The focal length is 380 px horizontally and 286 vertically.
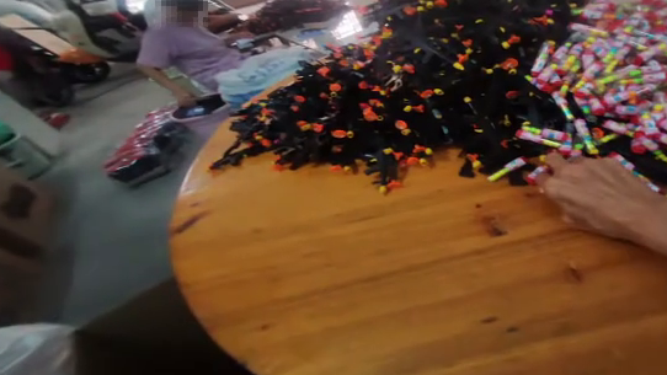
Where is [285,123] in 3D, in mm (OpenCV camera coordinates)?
(-78, -140, 679)

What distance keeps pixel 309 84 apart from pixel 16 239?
197.0 centimetres

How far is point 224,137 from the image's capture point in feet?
2.673

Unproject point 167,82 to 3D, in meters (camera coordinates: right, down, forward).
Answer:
(-0.936, -0.820, 2.479)

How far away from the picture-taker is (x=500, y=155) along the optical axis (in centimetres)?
44.2

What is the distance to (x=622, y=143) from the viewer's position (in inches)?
14.37

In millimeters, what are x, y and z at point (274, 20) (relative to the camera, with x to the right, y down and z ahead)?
(-440, -1539, 2670)

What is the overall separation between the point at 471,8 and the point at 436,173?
0.296 metres

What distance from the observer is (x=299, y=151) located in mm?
614

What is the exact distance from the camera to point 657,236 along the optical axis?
0.844 feet

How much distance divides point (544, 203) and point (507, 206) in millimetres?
41

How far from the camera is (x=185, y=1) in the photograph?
1988mm

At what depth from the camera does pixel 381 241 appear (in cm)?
45.4

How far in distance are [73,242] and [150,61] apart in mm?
1176

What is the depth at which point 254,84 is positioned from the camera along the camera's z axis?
1.807 meters

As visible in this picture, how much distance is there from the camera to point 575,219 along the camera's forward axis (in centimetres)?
31.9

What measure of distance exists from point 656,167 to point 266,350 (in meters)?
0.434
